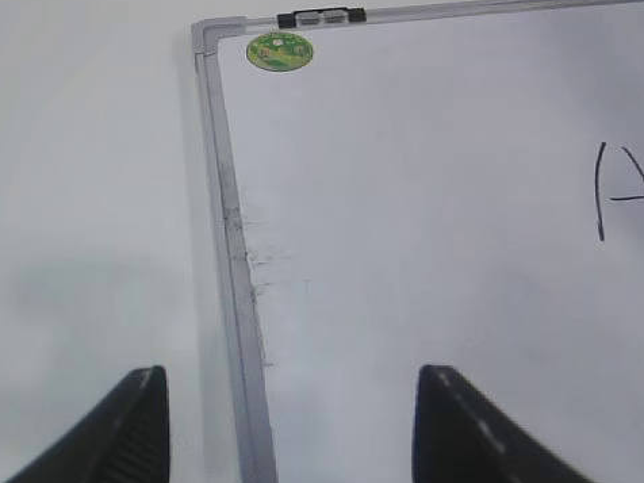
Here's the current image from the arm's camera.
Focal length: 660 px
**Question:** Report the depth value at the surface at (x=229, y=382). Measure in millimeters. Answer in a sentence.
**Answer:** The depth of the surface at (x=229, y=382) is 347 mm.

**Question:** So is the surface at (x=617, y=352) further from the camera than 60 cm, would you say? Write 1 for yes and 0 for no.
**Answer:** 0

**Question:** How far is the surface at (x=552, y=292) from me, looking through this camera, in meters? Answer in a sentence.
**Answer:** The surface at (x=552, y=292) sits 0.391 m from the camera.

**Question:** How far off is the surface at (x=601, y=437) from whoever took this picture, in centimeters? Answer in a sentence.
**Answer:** The distance from the camera to the surface at (x=601, y=437) is 33.6 cm.

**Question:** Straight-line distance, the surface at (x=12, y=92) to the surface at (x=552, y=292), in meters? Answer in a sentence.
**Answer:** Between the surface at (x=12, y=92) and the surface at (x=552, y=292), the distance is 0.408 m.

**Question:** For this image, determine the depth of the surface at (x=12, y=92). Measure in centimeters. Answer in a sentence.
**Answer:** The camera is separated from the surface at (x=12, y=92) by 49.8 cm.

